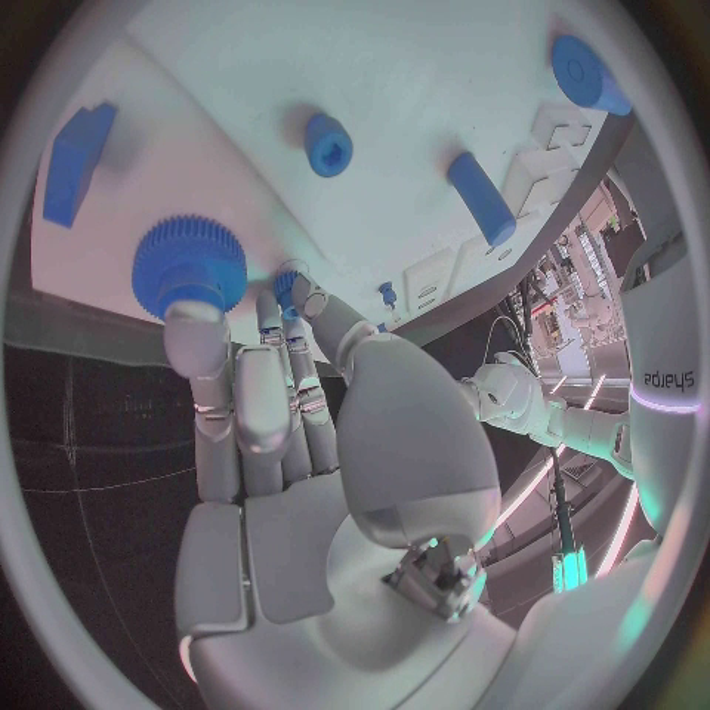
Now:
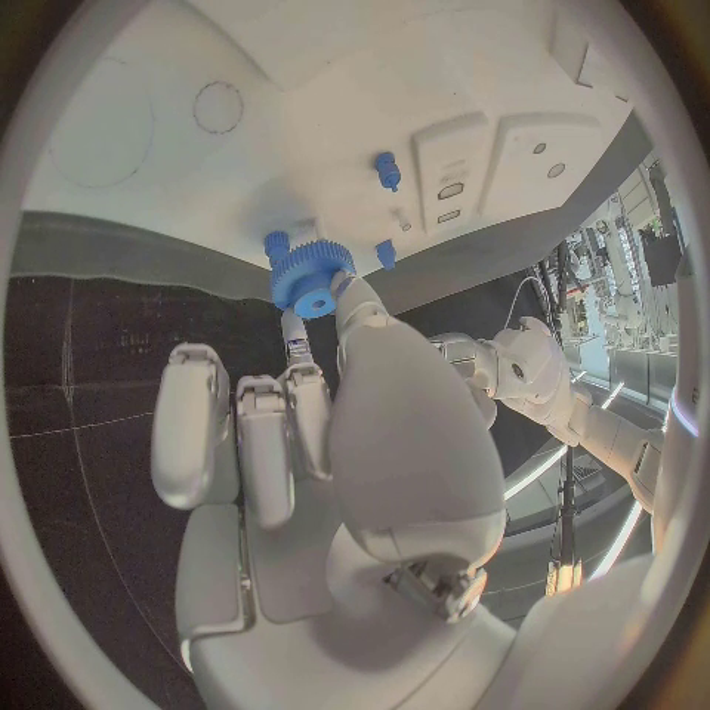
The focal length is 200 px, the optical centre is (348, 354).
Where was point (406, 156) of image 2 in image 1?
[399, 281]
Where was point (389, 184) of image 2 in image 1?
[389, 302]
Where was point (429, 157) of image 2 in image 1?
[414, 281]
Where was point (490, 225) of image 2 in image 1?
[457, 295]
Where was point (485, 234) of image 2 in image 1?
[455, 300]
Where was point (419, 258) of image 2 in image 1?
[404, 328]
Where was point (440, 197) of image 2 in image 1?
[420, 296]
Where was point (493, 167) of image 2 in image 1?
[456, 270]
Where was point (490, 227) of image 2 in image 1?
[458, 296]
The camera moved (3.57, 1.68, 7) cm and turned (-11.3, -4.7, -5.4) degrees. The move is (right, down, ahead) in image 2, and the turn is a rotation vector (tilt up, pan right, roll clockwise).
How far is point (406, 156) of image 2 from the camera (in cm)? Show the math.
Same point in image 1: (399, 281)
Lens distortion: too large to triangulate
Estimated depth: about 10.8 cm
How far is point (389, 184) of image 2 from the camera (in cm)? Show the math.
Same point in image 1: (389, 302)
Lens distortion: too large to triangulate
Estimated depth: about 11.0 cm
